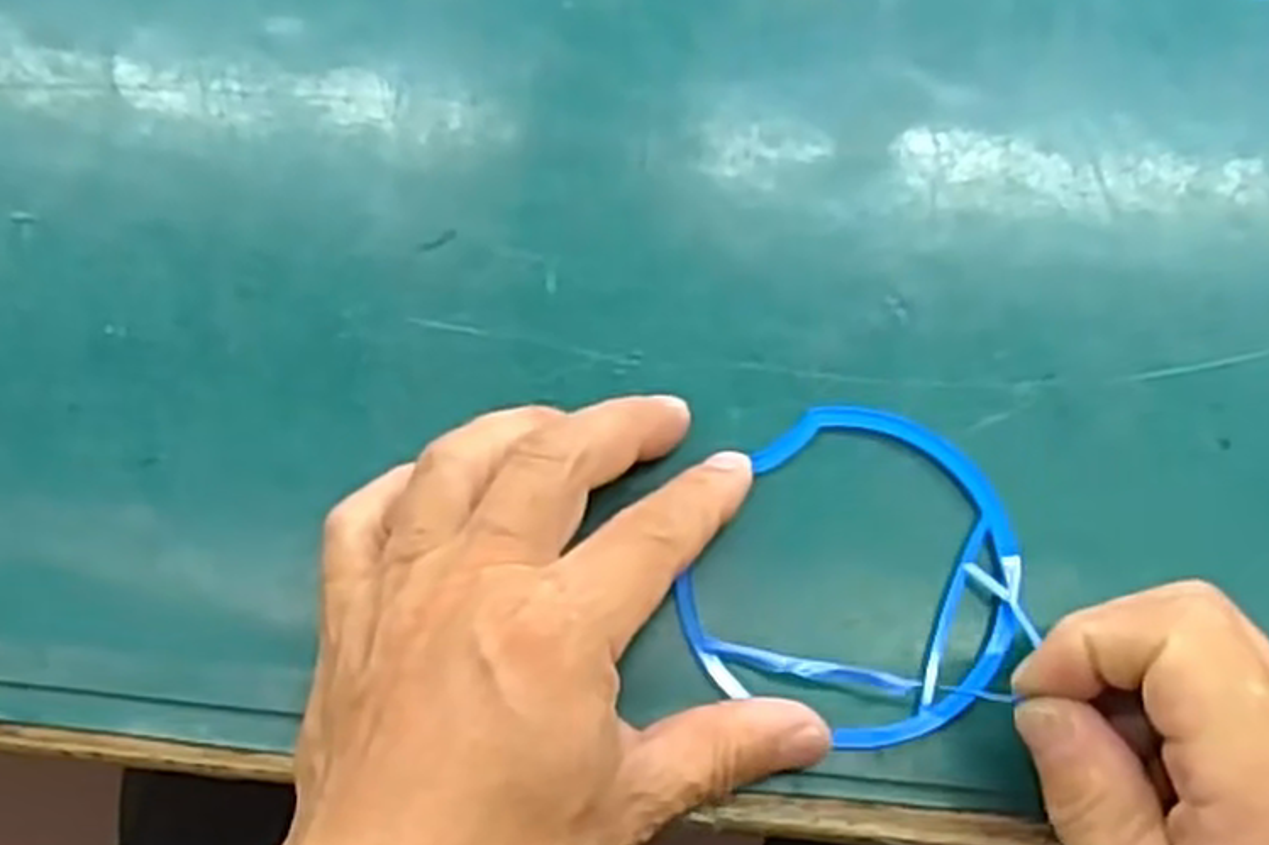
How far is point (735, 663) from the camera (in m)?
0.33
